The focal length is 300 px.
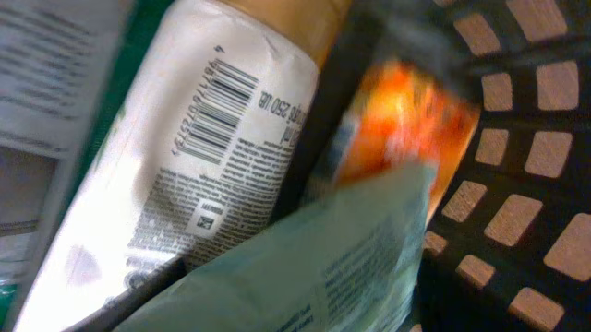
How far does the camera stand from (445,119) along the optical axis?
0.124 m

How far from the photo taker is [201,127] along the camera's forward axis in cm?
8.5

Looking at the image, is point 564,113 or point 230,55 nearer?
point 230,55

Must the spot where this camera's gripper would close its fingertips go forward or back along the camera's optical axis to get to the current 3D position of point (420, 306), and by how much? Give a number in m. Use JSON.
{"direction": "back", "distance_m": 0.023}

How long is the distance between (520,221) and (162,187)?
0.133 metres

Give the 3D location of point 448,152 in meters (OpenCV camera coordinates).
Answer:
(0.064, -0.006, 0.127)

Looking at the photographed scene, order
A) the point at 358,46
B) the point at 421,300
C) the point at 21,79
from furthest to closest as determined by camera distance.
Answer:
1. the point at 358,46
2. the point at 21,79
3. the point at 421,300

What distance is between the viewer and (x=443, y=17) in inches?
4.98

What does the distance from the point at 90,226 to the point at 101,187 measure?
0.012m

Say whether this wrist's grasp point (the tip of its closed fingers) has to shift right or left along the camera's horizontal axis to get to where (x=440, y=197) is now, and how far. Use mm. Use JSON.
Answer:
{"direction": "right", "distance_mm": 63}

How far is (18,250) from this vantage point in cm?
10.9

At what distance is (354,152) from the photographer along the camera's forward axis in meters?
0.116

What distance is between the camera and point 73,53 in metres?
0.104

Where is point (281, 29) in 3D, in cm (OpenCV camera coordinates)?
(-0.5, -4.1, 8.9)

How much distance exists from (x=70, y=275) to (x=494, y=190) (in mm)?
161

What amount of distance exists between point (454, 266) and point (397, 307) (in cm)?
5.9

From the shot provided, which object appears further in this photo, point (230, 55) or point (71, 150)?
point (71, 150)

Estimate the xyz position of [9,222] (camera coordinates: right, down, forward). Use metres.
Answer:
(-0.105, 0.020, 0.109)

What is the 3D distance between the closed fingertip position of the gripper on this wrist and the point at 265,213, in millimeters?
21

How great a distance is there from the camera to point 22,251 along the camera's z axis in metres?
0.109

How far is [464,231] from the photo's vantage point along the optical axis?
0.441 feet

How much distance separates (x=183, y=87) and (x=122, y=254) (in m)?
0.051

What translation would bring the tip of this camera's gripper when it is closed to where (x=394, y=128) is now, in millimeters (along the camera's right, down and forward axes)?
(39, -49, 22)

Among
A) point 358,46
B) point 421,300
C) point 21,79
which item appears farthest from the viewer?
point 358,46

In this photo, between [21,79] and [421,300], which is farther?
[21,79]

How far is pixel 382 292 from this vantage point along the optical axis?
0.086 meters
